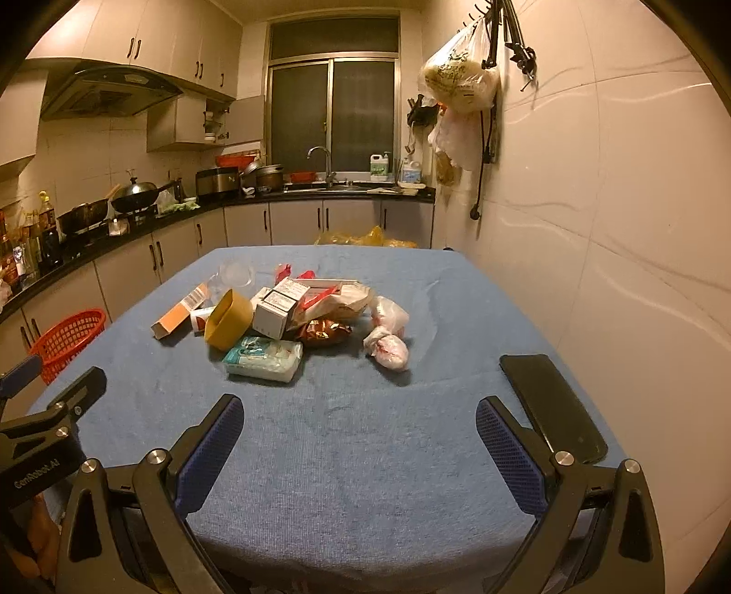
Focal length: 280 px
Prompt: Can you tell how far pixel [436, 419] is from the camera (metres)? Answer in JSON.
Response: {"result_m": 0.226}

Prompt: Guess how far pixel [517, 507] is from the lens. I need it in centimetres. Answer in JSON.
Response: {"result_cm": 13.6}

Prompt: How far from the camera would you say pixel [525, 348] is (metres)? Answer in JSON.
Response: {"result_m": 0.330}

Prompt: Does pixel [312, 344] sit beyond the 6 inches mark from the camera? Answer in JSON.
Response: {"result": true}

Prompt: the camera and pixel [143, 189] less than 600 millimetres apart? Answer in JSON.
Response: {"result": false}

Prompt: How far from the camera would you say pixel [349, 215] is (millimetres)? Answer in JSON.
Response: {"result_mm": 1712}

